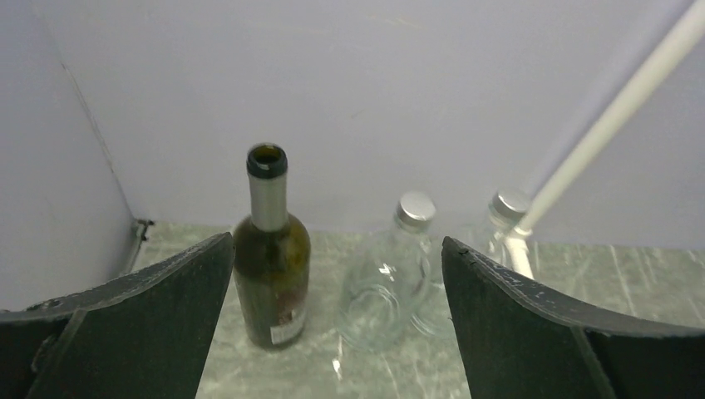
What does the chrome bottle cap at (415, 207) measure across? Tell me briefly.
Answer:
Close to 3 cm.
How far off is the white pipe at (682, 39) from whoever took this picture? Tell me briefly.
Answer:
Around 34 cm.
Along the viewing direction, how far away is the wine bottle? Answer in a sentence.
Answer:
The wine bottle sits about 30 cm away.
